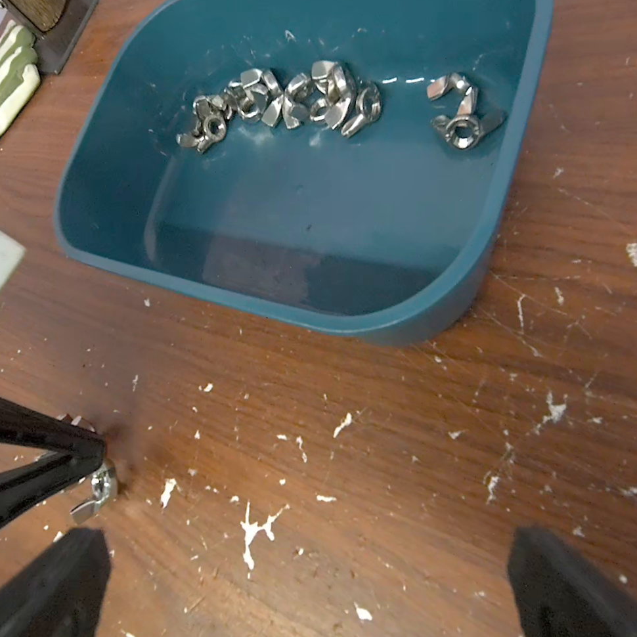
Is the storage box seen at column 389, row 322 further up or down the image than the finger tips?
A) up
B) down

A

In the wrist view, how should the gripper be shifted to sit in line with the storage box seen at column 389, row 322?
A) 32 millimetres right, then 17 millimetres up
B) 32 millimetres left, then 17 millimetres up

A

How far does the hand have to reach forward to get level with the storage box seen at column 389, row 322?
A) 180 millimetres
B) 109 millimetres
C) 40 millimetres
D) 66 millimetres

D

